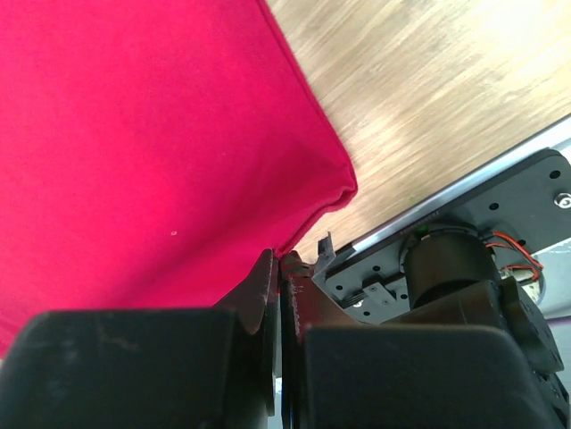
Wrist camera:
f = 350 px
From where the camera sits, does pixel x=241, y=311 lie nearer than pixel x=439, y=347? Write 1 for yes and 0 for no.
Answer: 0
From where the camera sits, does pixel x=143, y=223 lie nearer than pixel x=500, y=153? Write 1 for yes and 0 for no.
Answer: 0
From where the camera sits, does pixel x=37, y=309 lie nearer than pixel x=80, y=128? Write 1 for yes and 0 for no.
Answer: 0
I need the actual distance from pixel x=37, y=309 to pixel x=439, y=347, not the on-screen one. Tell me briefly.
Answer: ~53.7 cm
